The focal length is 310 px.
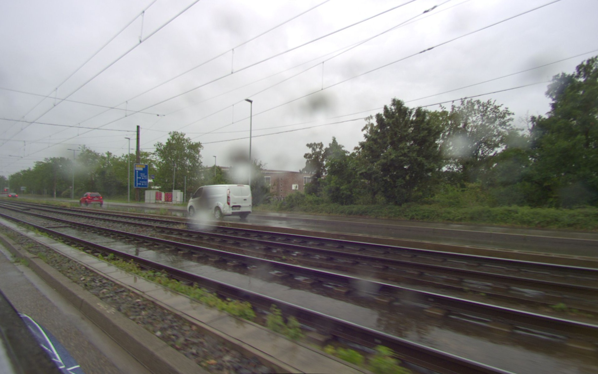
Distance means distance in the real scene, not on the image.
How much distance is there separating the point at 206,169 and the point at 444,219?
58676mm

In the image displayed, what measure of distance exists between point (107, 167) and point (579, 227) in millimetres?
84961

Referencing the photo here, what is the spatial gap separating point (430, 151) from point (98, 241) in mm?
16675

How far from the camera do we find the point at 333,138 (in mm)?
20194

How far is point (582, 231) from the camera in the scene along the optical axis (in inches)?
450

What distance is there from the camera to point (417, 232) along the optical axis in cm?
1310

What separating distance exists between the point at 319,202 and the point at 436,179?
730 centimetres

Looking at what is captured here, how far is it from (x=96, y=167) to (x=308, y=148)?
6214 centimetres

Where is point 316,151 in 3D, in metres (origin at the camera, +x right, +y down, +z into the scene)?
(3.36, -5.09, 47.60)

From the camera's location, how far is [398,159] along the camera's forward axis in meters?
15.9

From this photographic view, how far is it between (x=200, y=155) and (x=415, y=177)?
185 ft

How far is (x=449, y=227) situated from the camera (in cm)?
1459

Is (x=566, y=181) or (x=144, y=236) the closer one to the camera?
(x=144, y=236)

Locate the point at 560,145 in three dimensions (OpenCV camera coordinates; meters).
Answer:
(13.45, -1.99, 15.68)

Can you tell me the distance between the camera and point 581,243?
9.71 m

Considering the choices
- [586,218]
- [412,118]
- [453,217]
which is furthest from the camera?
[412,118]

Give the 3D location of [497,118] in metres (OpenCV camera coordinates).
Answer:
(22.69, -7.35, 34.77)

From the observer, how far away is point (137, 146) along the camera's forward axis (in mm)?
45726

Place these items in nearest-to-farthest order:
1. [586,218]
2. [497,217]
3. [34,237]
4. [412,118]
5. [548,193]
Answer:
[34,237] → [586,218] → [497,217] → [412,118] → [548,193]

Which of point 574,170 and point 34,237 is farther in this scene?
point 574,170

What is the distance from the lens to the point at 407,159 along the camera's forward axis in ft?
51.5

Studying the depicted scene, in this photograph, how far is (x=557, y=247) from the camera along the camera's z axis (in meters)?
12.0

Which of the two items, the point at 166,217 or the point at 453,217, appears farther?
the point at 166,217
